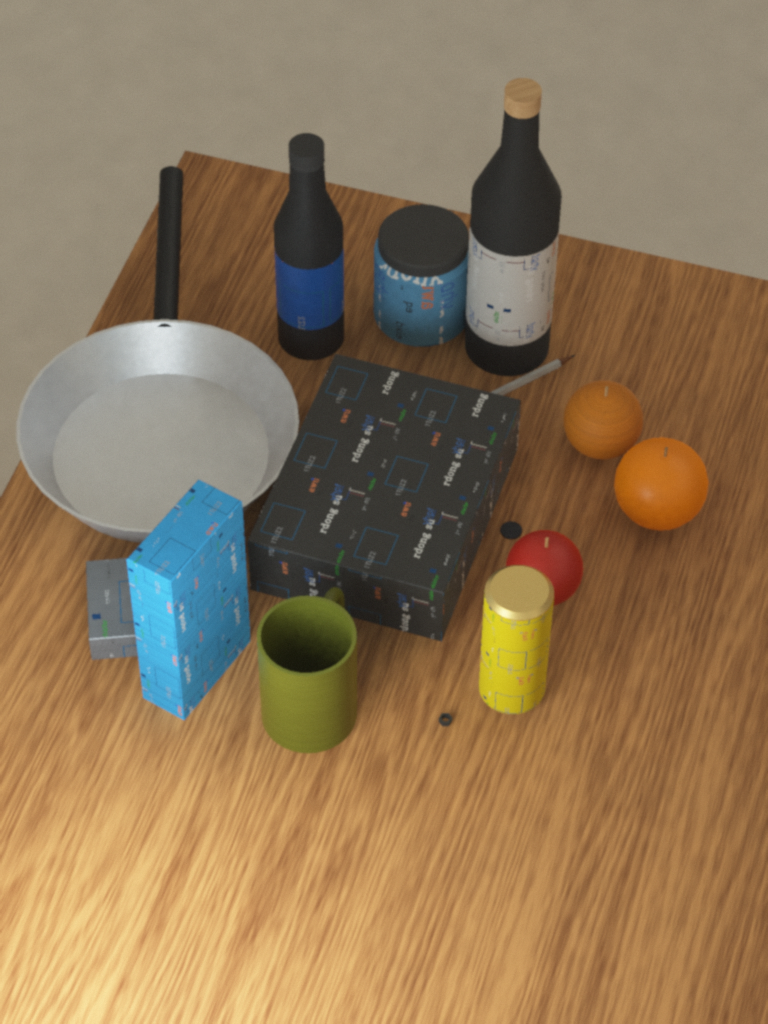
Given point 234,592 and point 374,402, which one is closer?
point 234,592

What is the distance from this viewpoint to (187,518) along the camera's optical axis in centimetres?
189.4

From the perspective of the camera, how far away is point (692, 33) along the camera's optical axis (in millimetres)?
3469

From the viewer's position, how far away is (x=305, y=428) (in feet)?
6.90

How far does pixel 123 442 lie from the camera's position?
85.62 inches

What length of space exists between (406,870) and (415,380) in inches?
17.60

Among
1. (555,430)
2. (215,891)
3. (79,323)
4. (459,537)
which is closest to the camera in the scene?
(215,891)

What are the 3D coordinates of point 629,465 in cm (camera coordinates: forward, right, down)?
(208.6, 20.4, -3.9)

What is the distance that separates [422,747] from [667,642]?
0.23 meters

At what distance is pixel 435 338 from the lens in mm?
2239

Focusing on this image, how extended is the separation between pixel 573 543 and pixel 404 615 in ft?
0.50

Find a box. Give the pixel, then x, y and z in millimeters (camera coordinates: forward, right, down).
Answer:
[190,598], at (1901, -146, 65)

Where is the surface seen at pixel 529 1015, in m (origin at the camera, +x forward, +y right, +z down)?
(1.835, 0.106, 0.368)

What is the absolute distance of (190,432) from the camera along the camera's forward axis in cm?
218.2

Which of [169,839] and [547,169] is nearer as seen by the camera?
[169,839]

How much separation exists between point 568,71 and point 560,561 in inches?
60.31

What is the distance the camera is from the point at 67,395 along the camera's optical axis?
86.28 inches

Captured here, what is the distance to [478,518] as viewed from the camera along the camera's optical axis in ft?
6.78
